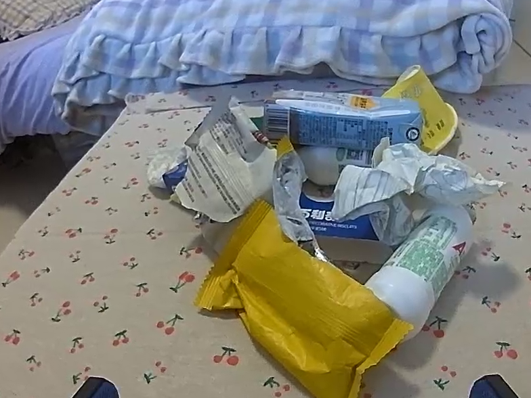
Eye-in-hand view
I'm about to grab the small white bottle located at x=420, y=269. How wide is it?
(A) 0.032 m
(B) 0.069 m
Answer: (A)
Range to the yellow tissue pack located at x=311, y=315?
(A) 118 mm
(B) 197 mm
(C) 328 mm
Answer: (B)
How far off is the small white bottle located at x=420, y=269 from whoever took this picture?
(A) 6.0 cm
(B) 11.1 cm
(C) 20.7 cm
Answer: (C)
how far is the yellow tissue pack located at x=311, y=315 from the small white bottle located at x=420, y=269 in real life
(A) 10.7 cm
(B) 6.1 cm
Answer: (B)
